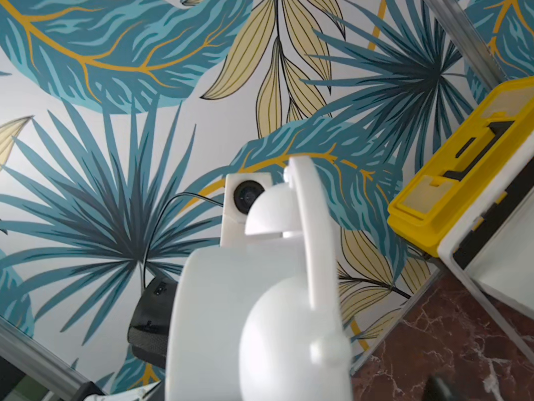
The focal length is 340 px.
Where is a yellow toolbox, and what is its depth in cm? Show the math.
Position in the image: (472, 156)
Edge pixels: (405, 238), (533, 76)
Size in the image = sqrt((533 - 405)**2 + (238 - 76)**2) = 206 px
Real size ~ 34.9 cm
Depth = focal length * real size / size in the image = 340 * 34.9 / 206 = 57.6 cm
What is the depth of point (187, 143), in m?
0.631
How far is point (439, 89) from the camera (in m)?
0.733
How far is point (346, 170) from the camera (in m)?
0.709
